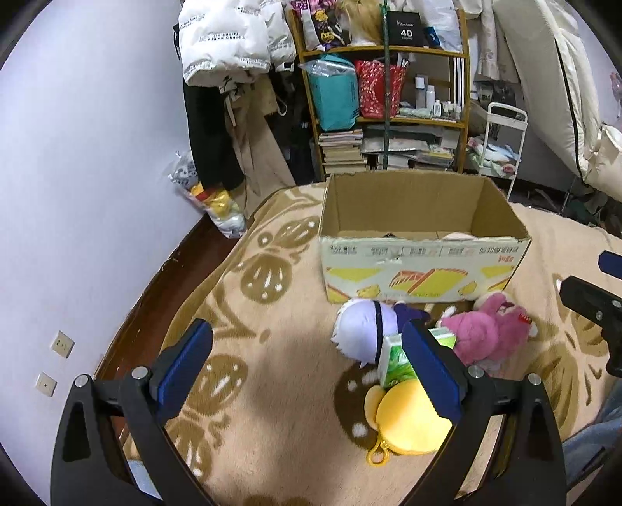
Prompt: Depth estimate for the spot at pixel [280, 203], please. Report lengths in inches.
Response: 21.2 in.

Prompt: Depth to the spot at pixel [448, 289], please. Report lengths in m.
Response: 0.251 m.

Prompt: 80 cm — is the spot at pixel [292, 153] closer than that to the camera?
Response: No.

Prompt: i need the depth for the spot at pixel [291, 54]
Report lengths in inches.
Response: 26.3 in.

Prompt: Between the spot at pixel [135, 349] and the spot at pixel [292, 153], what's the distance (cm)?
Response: 118.4 cm.

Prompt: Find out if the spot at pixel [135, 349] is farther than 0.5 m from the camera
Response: Yes.

